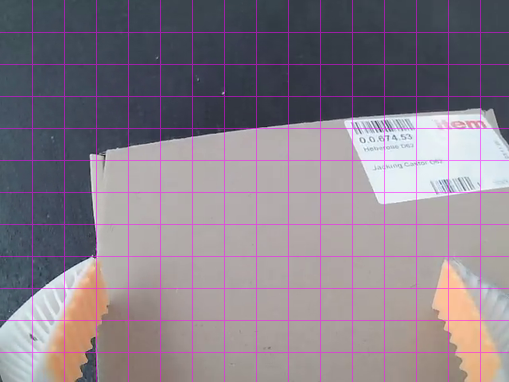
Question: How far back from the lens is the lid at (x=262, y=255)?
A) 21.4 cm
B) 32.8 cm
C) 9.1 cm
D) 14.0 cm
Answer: D

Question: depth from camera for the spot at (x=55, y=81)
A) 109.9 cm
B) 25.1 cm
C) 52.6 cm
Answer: B

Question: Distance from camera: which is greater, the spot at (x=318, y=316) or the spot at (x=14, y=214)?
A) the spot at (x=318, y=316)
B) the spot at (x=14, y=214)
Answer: B

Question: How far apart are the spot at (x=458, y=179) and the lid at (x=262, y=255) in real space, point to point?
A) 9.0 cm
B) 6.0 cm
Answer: A

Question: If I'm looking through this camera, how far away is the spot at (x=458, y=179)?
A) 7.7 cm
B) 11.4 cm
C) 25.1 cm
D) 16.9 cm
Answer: D

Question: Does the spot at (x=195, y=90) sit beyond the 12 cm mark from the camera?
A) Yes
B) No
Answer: A

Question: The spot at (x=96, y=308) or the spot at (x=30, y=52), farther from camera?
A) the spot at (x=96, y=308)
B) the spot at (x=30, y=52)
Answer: B

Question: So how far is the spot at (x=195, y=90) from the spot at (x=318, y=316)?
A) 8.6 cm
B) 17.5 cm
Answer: B

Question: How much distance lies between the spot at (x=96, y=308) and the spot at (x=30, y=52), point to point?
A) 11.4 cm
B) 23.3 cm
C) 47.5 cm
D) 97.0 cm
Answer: B

